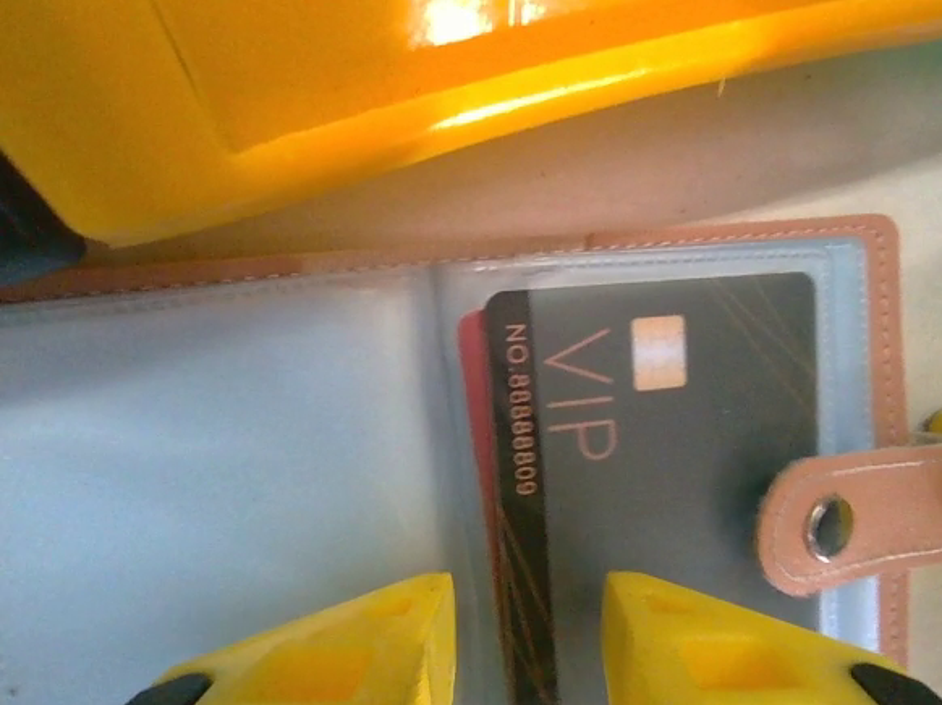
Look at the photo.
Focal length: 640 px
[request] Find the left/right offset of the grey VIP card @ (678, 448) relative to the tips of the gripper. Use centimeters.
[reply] To be in line with the grey VIP card @ (678, 448), the fingertips should slide 2.4 cm to the right.
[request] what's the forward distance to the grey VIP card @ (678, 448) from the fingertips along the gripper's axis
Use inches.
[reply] The approach depth from the fingertips to the grey VIP card @ (678, 448) is about 0.6 in.
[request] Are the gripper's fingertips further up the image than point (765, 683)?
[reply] Yes.
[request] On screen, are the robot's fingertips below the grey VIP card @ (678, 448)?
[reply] Yes.
